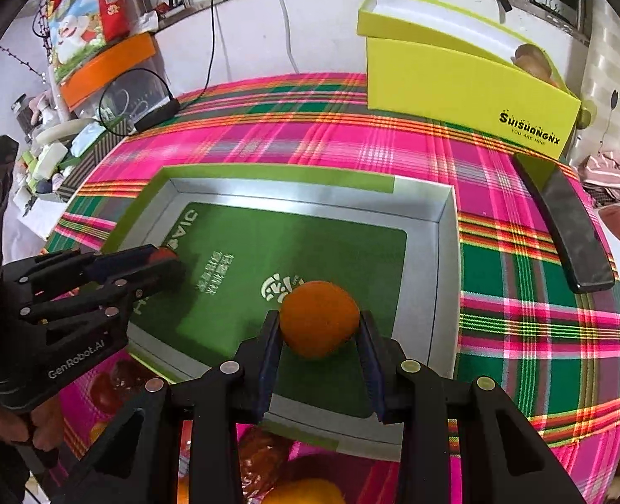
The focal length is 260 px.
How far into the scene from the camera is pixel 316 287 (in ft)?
0.366

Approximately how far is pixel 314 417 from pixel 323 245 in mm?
106

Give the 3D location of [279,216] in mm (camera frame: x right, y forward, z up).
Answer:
(-23, 188, 26)

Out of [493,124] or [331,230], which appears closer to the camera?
[331,230]

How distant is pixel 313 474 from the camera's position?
0.094 meters

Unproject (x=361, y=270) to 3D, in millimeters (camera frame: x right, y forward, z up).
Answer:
(31, 155, -11)

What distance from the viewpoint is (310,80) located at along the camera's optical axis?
0.370m

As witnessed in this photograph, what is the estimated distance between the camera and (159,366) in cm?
12.7

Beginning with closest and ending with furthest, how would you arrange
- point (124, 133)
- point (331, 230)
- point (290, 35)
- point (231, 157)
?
point (331, 230), point (231, 157), point (290, 35), point (124, 133)

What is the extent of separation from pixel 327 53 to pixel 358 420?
55.8cm

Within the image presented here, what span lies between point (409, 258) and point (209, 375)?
0.131 m

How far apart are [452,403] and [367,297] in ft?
0.284

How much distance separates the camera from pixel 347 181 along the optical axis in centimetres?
16.2

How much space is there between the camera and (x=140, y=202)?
0.625 feet

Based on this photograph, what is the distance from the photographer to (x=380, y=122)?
0.257 m

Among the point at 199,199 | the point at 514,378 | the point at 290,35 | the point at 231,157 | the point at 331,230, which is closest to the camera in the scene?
the point at 514,378

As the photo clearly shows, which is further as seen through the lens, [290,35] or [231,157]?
[290,35]

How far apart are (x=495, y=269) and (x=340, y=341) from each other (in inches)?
4.81

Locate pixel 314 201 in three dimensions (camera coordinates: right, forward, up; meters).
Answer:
(0.003, 0.187, 0.037)

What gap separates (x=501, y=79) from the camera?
6.60 inches

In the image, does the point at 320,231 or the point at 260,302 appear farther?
the point at 320,231

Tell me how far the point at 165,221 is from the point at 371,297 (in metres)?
0.190

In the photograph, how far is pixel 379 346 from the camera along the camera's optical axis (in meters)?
0.089
